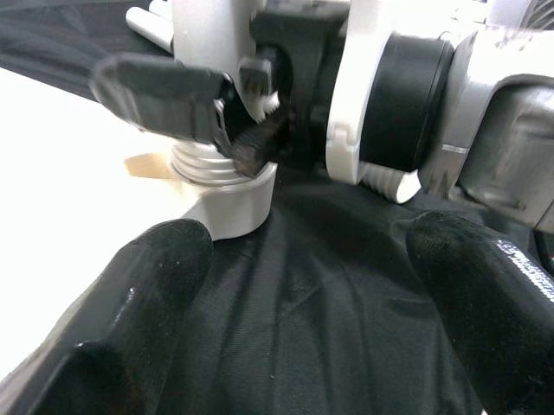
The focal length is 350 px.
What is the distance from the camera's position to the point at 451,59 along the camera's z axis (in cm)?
9.3

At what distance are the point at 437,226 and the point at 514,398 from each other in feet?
0.12

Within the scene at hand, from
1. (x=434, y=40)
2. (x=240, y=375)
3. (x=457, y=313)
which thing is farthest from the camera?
(x=240, y=375)

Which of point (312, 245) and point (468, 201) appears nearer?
point (468, 201)

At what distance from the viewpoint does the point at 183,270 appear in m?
0.08

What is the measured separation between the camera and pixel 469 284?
7.0 cm

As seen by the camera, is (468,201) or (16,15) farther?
(16,15)

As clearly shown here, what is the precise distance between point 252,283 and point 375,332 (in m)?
0.05

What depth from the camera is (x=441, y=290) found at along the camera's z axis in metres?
0.08

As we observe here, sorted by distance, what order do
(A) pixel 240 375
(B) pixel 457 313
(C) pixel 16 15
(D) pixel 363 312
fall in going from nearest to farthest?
(B) pixel 457 313, (A) pixel 240 375, (D) pixel 363 312, (C) pixel 16 15

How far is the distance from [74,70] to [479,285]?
303 mm

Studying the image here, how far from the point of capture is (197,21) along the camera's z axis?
0.10m

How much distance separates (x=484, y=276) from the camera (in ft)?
0.22

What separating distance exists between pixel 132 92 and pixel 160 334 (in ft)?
0.24

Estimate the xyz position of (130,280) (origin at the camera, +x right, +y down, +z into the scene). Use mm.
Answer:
(-28, 14, 65)

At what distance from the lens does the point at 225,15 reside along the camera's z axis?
104 millimetres

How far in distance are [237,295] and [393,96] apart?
9.3 centimetres

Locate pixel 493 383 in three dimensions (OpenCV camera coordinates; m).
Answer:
(0.038, 0.032, 0.063)

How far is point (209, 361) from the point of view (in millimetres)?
119

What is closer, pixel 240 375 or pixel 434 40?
pixel 434 40

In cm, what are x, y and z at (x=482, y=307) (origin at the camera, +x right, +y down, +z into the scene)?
(3.8, 1.9, 6.6)

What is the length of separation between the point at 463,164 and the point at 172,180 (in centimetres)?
11.0

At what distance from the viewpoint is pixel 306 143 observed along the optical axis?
11.0 centimetres
